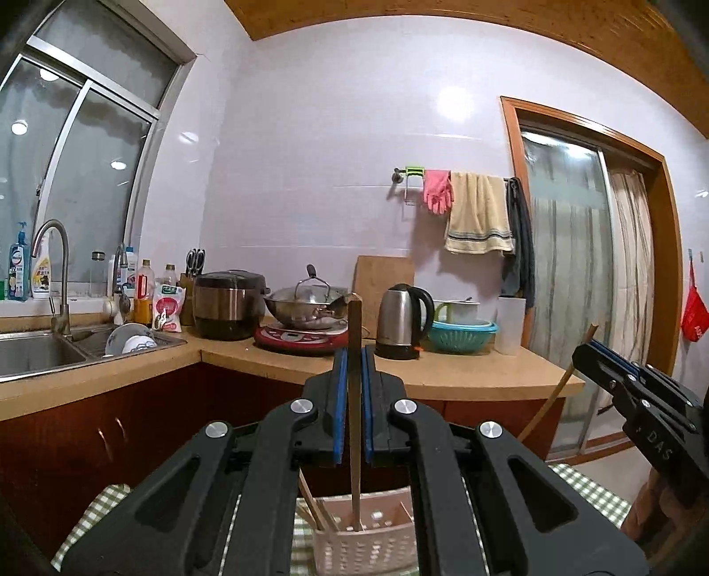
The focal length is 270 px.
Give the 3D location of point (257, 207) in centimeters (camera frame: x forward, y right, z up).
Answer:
(133.4, -51.2, 41.5)

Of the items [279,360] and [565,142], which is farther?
[565,142]

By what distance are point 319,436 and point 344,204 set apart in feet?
4.110

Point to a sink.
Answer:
[40, 350]

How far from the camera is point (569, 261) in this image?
4.098 ft

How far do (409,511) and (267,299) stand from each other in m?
0.755

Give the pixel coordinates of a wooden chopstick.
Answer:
[355, 443]

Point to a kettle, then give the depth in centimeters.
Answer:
(401, 321), 83.5 centimeters

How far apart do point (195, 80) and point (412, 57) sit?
1.307 meters

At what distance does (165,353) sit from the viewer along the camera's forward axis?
0.622m

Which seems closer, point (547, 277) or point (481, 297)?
point (481, 297)

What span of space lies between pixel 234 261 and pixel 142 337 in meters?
0.760

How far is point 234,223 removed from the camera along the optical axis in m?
1.360

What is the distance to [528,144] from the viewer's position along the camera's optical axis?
1280mm

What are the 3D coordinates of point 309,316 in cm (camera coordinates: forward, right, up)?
(86.8, -14.7, -9.7)

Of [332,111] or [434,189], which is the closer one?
[434,189]

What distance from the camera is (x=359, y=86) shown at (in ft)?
4.084

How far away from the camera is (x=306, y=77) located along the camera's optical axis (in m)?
1.309

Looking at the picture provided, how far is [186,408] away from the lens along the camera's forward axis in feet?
2.124

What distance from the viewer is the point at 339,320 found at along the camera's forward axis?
3.116ft

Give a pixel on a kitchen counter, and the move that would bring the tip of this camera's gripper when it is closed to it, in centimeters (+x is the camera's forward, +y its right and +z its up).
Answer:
[465, 377], offset (52.2, 29.4, -20.6)

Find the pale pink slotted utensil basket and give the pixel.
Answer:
[368, 545]
